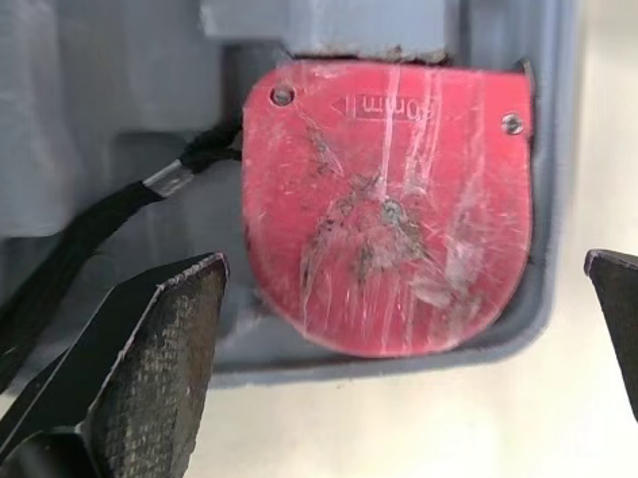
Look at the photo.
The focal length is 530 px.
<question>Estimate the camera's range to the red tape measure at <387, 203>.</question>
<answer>~0.11 meters</answer>
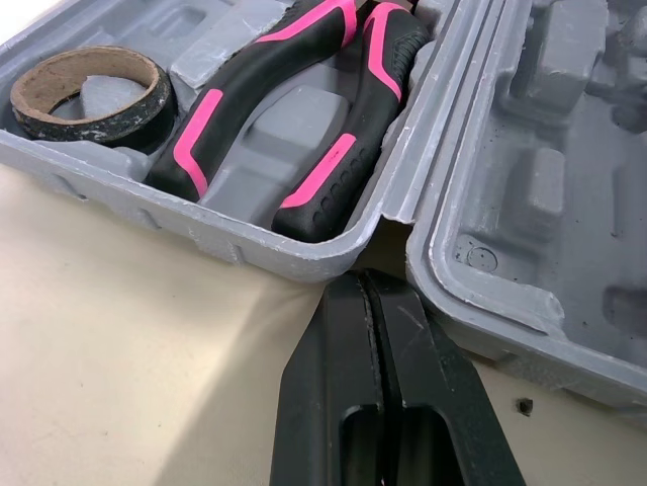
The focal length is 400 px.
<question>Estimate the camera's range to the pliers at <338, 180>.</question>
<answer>~0.09 meters</answer>
